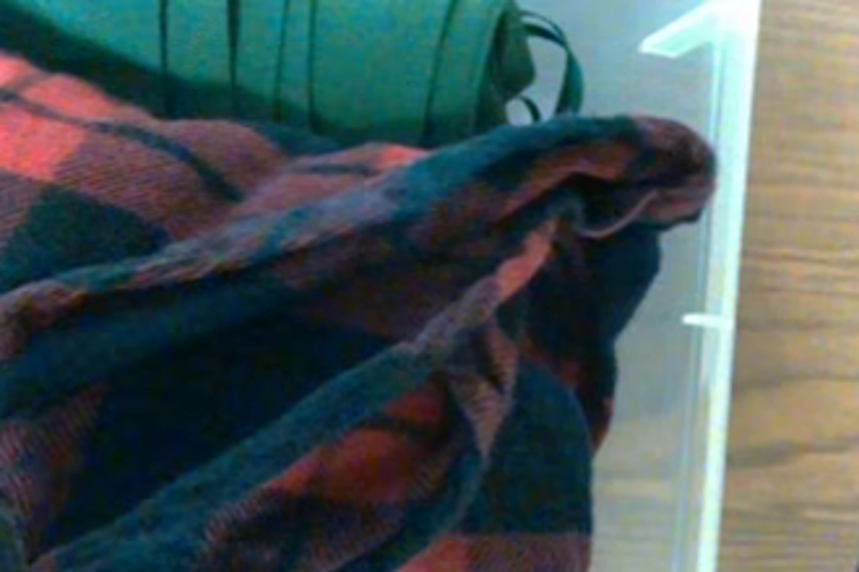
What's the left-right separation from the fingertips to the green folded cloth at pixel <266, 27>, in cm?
3.3 centimeters left.
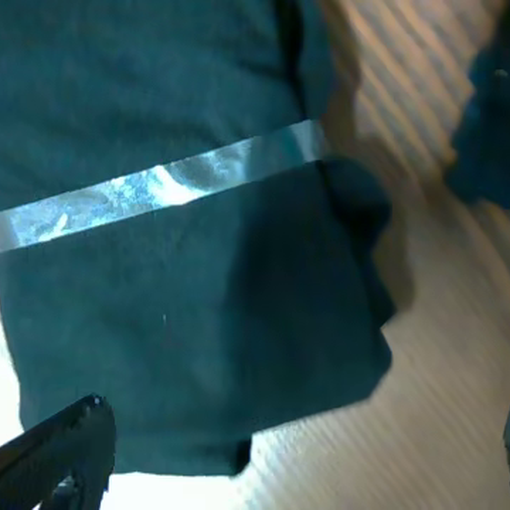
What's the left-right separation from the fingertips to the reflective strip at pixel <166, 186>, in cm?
4.0 centimeters left.
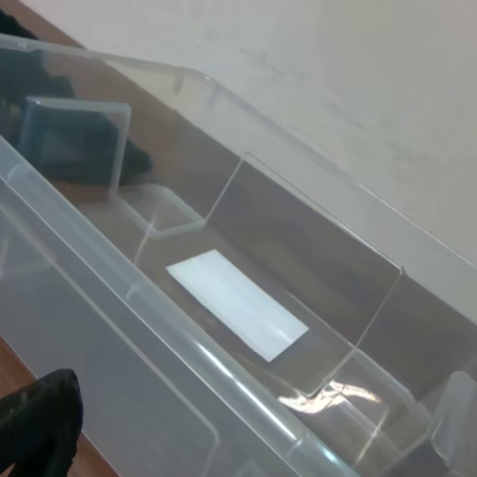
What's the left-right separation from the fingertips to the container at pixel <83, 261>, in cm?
8.7 centimeters left.
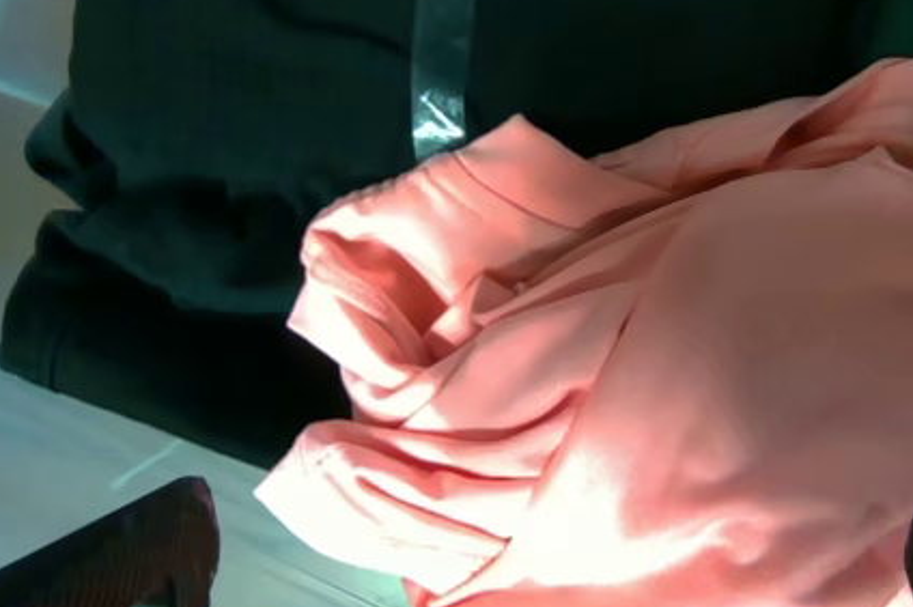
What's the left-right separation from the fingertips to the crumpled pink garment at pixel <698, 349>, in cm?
3.0 centimeters right.
